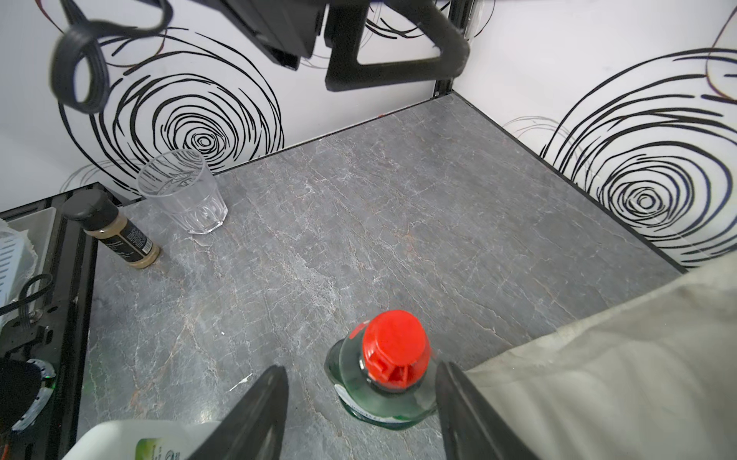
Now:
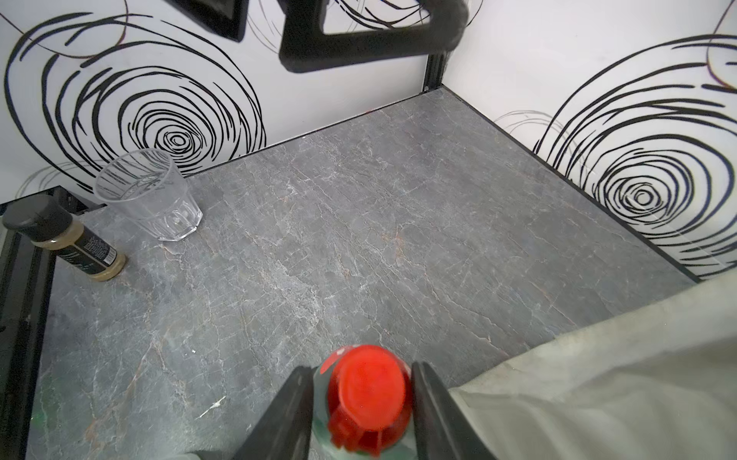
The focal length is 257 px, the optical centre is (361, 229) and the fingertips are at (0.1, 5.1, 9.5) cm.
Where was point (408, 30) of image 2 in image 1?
[424, 62]
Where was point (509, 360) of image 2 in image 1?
[512, 349]
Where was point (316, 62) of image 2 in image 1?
[353, 85]
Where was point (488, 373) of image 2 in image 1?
[492, 360]
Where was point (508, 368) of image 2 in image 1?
[511, 355]
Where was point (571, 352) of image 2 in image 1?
[569, 340]
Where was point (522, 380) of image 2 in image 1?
[523, 365]
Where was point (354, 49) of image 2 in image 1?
[382, 75]
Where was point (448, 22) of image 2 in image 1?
[454, 55]
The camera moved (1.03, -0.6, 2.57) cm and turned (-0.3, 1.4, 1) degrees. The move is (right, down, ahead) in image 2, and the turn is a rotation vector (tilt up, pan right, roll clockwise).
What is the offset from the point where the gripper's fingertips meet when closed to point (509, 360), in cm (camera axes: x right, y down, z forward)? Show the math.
Match in image 1: (512, 349)
Lens distortion: small
Corrected for the turn = (512, 349) rotated by (0.3, -1.4, -1) degrees = (505, 343)
Shift in y = 343 - 360 = -17 px
Pixels from centre = 343 - 229 = 114 px
Depth = (focal length * move down - pixels from centre * move ahead) / shift = (257 * (-0.6) - 114 * 2.57) / (-17) = (-154.2 - 292.98) / (-17) = -447.18 / (-17) = 26.3 cm
Right of the camera ~ 15.2 cm
Down from the camera ~ 12.6 cm
From the fingertips = (right, down, depth) - fingertips = (15.2, 12.6, 26.3) - (0.1, 5.1, 9.5) = (15.1, 7.5, 16.8) cm
Would the fingertips close on that exact spot? no
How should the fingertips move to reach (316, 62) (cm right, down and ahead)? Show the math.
Match in image 1: (353, 85)
Lens distortion: small
Corrected for the turn = (353, 85) rotated by (0.3, -1.4, -1) degrees = (344, 83)
Shift in x = 344 - 316 = 28 px
Pixels from centre = 344 - 361 = -17 px
Depth = (focal length * move right - pixels from centre * move ahead) / shift = (257 * 1.03 - (-17) * 2.57) / 28 = (264.71 - (-43.69)) / 28 = 308.4 / 28 = 11.0 cm
Right of the camera ~ -1.9 cm
Down from the camera ~ -6.6 cm
From the fingertips = (right, down, depth) - fingertips = (-1.9, -6.6, 11.0) - (0.1, 5.1, 9.5) = (-2.0, -11.7, 1.5) cm
Would the fingertips close on that exact spot? no
